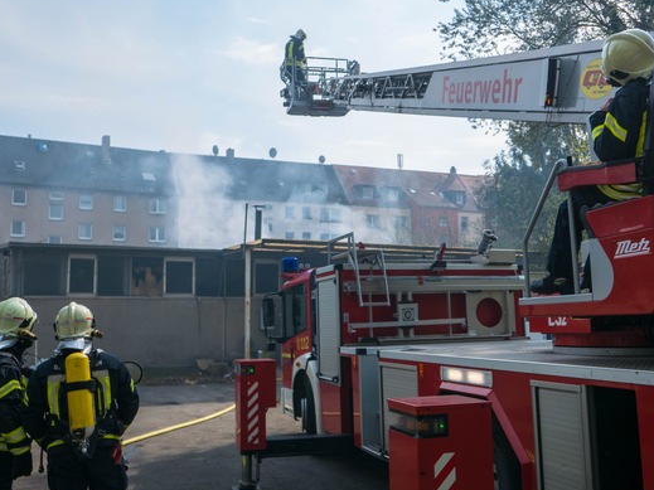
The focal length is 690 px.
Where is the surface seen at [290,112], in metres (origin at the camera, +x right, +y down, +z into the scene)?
(-0.64, -2.33, 12.19)

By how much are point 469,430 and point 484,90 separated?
4.68 metres

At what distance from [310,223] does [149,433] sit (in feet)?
137

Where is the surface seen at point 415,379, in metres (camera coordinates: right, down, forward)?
(0.73, 1.11, 5.73)

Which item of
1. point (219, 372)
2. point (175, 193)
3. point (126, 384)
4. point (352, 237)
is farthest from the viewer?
point (175, 193)

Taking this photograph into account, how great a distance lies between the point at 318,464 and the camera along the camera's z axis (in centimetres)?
854

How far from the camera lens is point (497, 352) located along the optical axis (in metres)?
5.45

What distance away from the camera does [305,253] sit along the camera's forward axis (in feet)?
70.3

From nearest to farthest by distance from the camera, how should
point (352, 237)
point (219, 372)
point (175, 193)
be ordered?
point (352, 237) < point (219, 372) < point (175, 193)

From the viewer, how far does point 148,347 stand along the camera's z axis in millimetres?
20002

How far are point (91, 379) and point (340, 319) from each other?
3.68 meters

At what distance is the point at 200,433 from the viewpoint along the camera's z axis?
34.8 feet

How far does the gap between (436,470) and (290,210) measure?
5084 cm

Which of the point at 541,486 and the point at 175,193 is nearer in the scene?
the point at 541,486

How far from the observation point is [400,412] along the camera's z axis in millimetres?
3446

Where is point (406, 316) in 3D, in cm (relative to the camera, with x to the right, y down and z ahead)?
(87, 79, 762)

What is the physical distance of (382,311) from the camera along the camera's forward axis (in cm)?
765

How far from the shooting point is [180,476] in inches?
307

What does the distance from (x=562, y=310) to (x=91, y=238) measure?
51050 millimetres

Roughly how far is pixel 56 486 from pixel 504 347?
3.89m

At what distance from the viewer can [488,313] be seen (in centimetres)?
805

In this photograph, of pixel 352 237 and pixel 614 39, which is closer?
pixel 614 39

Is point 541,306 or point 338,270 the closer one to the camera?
point 541,306
